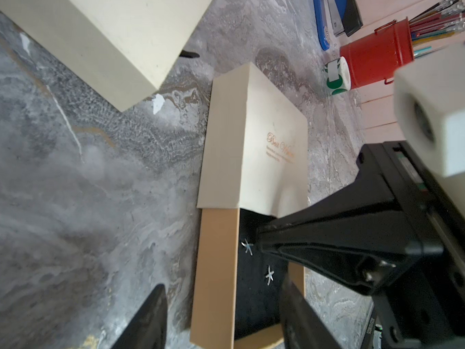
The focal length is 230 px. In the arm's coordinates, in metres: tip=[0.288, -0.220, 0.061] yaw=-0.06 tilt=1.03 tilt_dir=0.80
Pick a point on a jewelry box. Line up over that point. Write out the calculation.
Jewelry box: at (253, 149)
Spot straight below the gripper: (162, 274)
Offset right in the picture ≈ 0.034 m
Offset up in the picture ≈ 0.066 m
Picture right, in the arm's axes = (cos(yaw), sin(yaw)) = (cos(-0.06), sin(-0.06)) = (0.998, -0.060)
Picture up, in the arm's axes = (-sin(yaw), cos(yaw)) = (0.060, 0.998)
Move = offset right × picture right + offset up × picture up = 0.034 × (0.998, -0.060) + 0.066 × (0.060, 0.998) = (0.038, 0.064) m
Goal = tip + move = (0.288, -0.220) + (0.038, 0.064) = (0.326, -0.156) m
Distance to move = √(0.038² + 0.064²) = 0.074 m
Lined up before moving (within 0.02 m)? 0.074 ≥ 0.02, so no
